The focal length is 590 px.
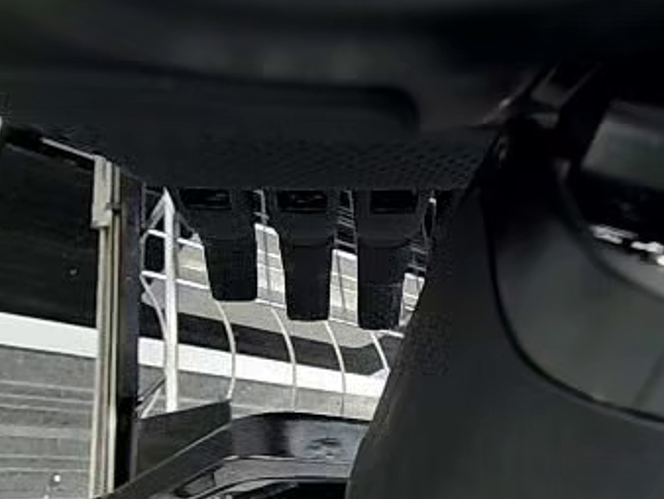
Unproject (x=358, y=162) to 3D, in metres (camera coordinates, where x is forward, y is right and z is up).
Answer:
(0.082, 0.004, 0.012)

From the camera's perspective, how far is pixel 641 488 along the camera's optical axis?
5.7 centimetres

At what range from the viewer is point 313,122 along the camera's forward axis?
0.214 feet

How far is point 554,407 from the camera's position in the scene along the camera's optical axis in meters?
0.056

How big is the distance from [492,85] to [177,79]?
0.098 feet

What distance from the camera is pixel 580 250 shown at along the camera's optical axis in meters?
0.052

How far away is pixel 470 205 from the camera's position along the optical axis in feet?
0.203

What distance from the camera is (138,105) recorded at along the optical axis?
0.207 feet

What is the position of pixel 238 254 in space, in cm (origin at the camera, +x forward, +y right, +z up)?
(15.0, -2.3, -0.1)

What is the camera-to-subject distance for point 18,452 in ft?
2.186

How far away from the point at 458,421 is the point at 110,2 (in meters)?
0.051

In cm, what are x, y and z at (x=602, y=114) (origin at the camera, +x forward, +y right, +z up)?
(5.4, 2.4, 1.2)

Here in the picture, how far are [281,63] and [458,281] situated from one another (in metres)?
0.027

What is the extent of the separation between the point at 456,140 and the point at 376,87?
14mm

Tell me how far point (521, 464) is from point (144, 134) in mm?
54

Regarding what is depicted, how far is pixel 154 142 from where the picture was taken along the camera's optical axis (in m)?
0.072

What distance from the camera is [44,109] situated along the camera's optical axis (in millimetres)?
65

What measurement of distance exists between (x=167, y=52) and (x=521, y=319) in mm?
41
